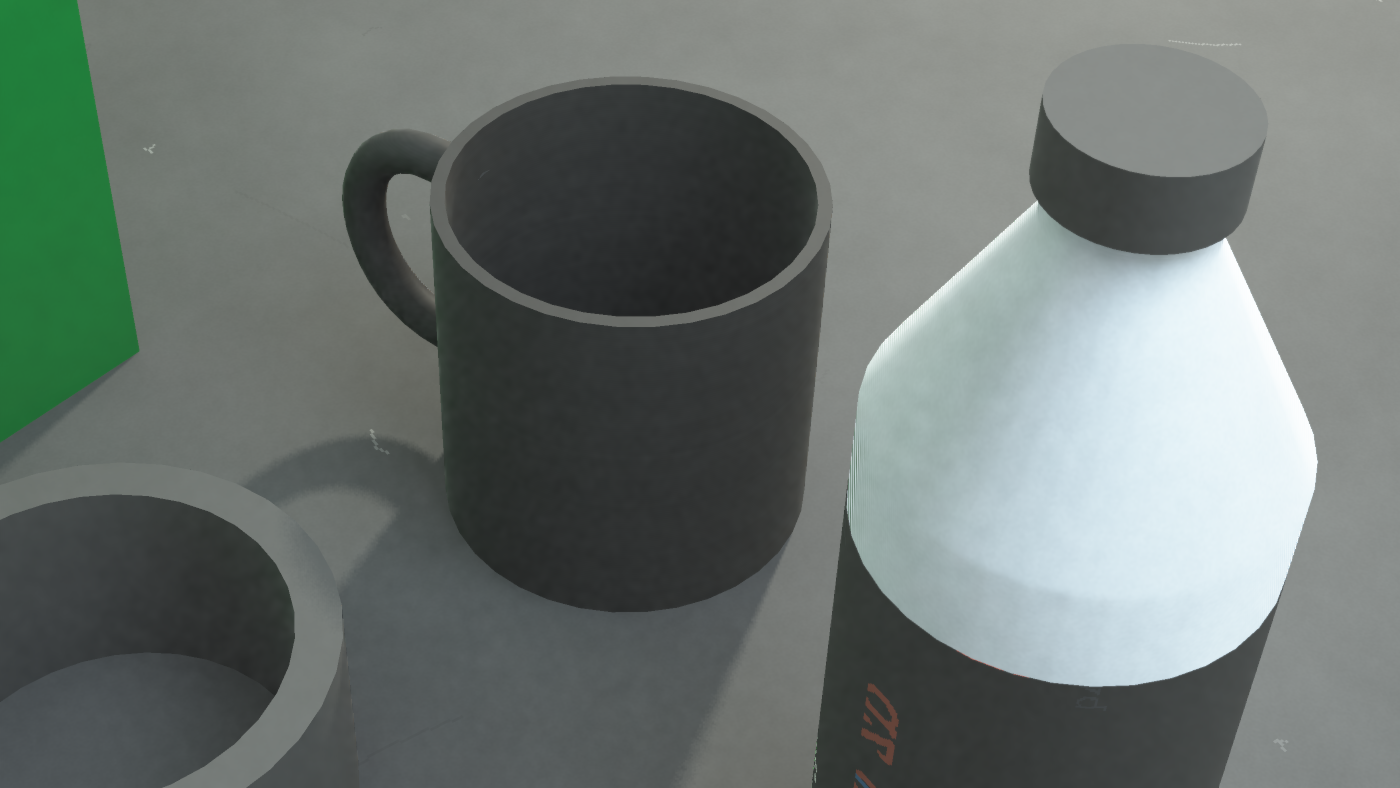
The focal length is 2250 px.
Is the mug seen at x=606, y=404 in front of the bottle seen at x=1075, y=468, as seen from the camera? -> No
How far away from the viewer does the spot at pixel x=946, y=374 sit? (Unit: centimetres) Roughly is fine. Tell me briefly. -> Around 32 cm.
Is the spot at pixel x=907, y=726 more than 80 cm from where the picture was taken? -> No
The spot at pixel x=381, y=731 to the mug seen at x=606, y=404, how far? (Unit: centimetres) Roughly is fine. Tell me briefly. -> Approximately 8 cm.
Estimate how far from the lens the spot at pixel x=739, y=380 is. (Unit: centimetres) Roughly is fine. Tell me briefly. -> Its depth is about 45 cm.
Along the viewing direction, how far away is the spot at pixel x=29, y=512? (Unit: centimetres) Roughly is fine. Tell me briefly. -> Around 44 cm.
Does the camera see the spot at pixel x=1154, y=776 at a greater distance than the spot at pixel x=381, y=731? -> No
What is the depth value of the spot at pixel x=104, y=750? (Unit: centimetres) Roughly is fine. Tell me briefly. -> That's 46 cm.
